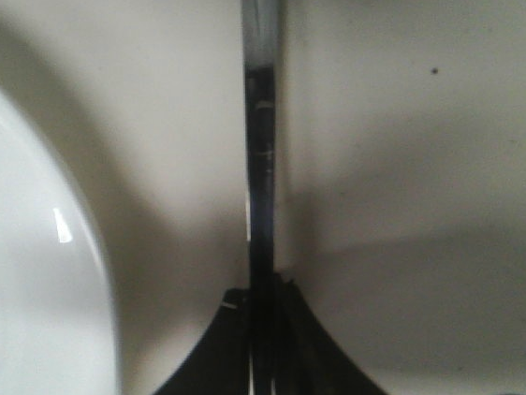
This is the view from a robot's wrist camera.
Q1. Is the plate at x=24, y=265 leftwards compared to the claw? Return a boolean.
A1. True

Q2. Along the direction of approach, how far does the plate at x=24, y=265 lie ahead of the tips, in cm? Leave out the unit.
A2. 1.1

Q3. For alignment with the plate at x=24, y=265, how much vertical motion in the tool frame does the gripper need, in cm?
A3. 1.0 up

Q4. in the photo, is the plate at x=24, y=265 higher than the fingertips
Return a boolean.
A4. True

